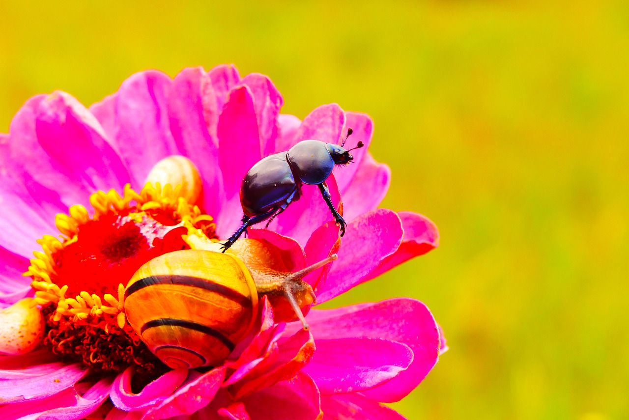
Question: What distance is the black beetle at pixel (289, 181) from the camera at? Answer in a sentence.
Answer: The black beetle at pixel (289, 181) is at a depth of 12.9 centimetres.

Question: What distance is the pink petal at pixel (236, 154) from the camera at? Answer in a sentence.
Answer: The pink petal at pixel (236, 154) is at a depth of 15.3 centimetres.

